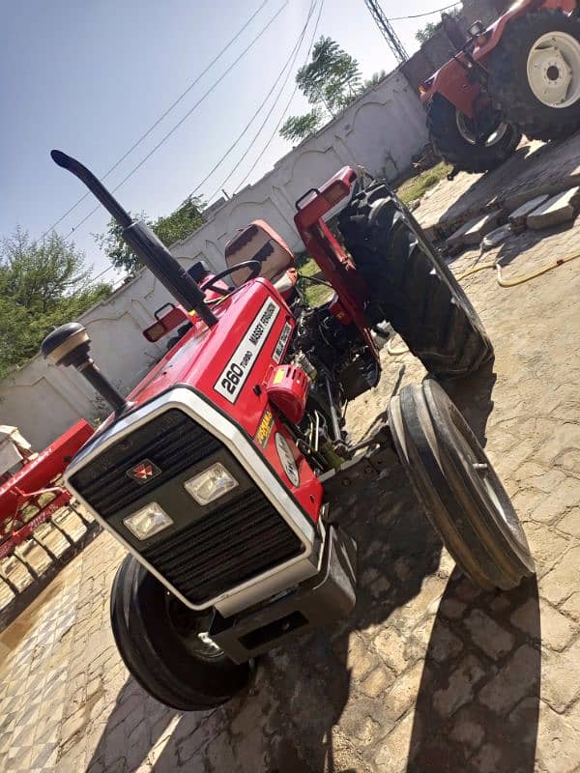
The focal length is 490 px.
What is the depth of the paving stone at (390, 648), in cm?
205.5
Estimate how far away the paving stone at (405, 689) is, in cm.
186.4
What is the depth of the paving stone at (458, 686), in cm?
172.9
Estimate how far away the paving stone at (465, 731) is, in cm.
159.8
